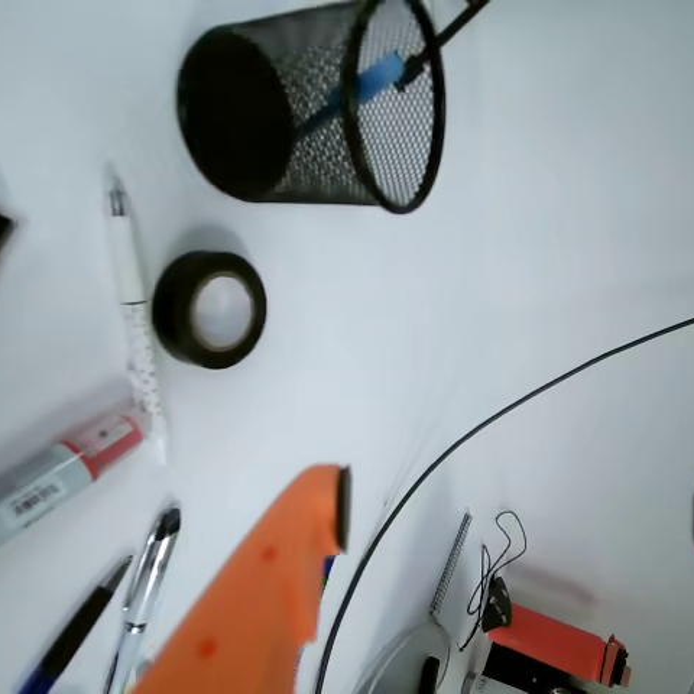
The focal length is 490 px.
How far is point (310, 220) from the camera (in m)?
0.33
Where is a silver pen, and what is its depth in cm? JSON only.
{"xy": [145, 571], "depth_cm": 25.9}
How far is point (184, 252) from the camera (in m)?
0.25
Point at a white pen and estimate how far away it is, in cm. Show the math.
Position in the image: (135, 311)
Edge pixels: (114, 176), (153, 440)
Size in pixels = sqrt((153 - 114)**2 + (440 - 176)**2) = 267 px
Physical size ~ 12.5 cm
Depth = focal length * physical size / size in pixels = 490 * 12.5 / 267 = 22.9 cm
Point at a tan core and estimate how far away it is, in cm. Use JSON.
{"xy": [208, 308], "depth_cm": 25.4}
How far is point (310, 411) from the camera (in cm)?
37.2
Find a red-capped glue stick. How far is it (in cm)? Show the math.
Position in the image: (32, 487)
Edge pixels: (10, 471), (41, 517)
Size in pixels = sqrt((41 - 10)**2 + (517 - 471)**2) = 55 px
Physical size ~ 2.2 cm
Depth = focal length * physical size / size in pixels = 490 * 2.2 / 55 = 19.6 cm
